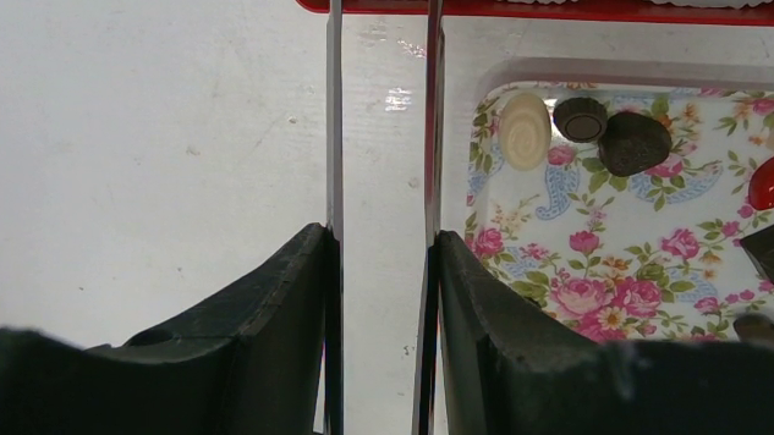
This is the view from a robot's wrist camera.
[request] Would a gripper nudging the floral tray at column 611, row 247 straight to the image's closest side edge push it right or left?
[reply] Right
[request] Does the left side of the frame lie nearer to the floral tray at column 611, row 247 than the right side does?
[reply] No
